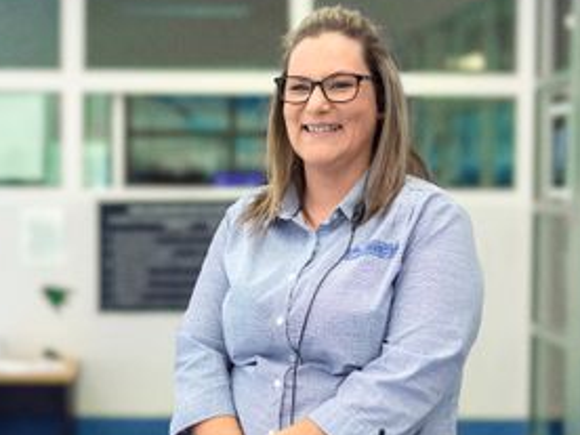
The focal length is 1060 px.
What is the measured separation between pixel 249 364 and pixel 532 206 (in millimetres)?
4124

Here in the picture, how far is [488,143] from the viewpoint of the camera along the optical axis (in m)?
5.52

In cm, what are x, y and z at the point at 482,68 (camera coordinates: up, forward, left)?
(76, 548, -97)

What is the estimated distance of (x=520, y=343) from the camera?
5.48m

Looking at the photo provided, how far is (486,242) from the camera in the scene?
5.45 m

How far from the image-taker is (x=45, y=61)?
5.30 m

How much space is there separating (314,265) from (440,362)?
0.72ft

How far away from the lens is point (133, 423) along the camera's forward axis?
534cm

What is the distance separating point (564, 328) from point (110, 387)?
222 cm

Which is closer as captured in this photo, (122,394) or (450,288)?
(450,288)

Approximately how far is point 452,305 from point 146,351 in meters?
4.03

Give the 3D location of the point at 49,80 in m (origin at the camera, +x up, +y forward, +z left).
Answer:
(0.69, 5.27, 1.21)

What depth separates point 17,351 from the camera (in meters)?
5.26

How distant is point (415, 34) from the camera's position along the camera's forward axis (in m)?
5.42

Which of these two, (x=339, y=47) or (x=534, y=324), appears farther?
(x=534, y=324)

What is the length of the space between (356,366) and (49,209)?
4.03 metres

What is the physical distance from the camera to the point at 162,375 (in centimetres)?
534

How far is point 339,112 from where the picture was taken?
1504 millimetres

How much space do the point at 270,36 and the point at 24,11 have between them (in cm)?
125

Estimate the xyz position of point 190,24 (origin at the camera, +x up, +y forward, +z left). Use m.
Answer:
(0.97, 5.32, 0.50)

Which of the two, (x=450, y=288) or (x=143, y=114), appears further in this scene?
(x=143, y=114)
